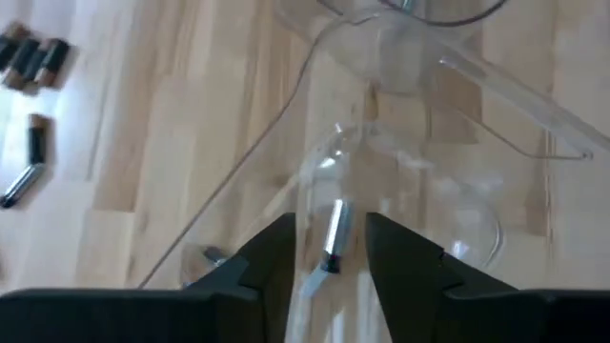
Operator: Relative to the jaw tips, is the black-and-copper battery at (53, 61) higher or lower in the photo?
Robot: The black-and-copper battery at (53, 61) is higher in the photo.
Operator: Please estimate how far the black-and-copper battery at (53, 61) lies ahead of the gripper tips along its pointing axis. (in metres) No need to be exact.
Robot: That'd be 0.18 metres.
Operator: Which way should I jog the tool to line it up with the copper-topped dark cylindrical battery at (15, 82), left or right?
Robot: I'm going with left.
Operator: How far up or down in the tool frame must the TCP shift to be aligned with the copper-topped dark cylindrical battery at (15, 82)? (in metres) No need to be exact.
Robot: The up/down offset of the copper-topped dark cylindrical battery at (15, 82) from the tool axis, in the end effector's frame, is 0.04 metres up.
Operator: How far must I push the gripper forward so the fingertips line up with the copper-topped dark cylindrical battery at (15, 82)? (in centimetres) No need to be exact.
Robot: Close to 18 centimetres.
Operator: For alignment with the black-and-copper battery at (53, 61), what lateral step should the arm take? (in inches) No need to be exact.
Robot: 9 inches to the left to line up with the black-and-copper battery at (53, 61).
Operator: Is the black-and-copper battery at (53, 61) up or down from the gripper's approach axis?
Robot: In the end effector's frame, the vertical direction toward the black-and-copper battery at (53, 61) is up.
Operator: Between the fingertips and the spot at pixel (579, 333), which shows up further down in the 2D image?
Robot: The spot at pixel (579, 333) is further down in the 2D image.
